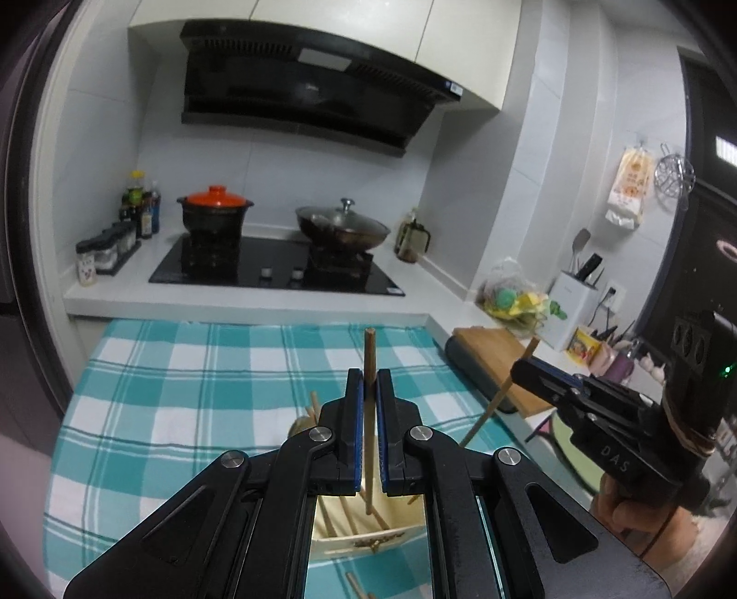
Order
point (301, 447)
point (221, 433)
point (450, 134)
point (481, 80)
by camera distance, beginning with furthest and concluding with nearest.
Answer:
point (450, 134), point (481, 80), point (221, 433), point (301, 447)

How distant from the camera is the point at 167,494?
0.25 meters

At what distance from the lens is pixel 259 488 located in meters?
0.06

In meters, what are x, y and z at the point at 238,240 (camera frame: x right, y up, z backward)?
(-0.416, 0.209, -0.845)

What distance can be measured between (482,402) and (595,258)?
1.995ft

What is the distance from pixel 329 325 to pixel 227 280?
0.29m

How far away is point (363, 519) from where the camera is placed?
0.31m

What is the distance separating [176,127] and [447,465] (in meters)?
1.22

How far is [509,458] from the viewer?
0.06 meters

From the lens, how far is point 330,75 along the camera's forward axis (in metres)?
0.69

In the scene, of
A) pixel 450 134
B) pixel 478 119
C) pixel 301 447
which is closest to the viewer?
pixel 301 447

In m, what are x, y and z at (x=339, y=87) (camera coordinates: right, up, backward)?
(-0.087, 0.720, -0.739)

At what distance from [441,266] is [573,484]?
36.01 inches

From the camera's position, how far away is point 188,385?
0.43 metres

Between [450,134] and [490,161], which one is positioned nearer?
[490,161]

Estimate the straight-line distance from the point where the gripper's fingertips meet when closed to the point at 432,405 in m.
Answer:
0.48

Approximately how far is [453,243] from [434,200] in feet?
0.79

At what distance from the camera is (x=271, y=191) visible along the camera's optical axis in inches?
40.04

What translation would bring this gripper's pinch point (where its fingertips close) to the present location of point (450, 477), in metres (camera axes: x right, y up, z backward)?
(0.021, -0.007, 0.073)

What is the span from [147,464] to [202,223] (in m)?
0.64

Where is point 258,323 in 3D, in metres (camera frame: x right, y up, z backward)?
(-0.253, -0.043, -0.637)

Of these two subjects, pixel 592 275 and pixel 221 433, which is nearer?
pixel 221 433

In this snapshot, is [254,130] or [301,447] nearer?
[301,447]

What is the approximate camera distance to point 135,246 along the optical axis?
2.269 ft

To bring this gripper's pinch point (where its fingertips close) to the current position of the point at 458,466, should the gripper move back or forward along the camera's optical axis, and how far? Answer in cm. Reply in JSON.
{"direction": "back", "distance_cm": 7.0}

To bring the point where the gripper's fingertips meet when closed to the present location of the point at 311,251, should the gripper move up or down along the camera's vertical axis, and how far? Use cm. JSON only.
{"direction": "up", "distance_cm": 22.7}

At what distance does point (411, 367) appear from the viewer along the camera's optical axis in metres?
0.66
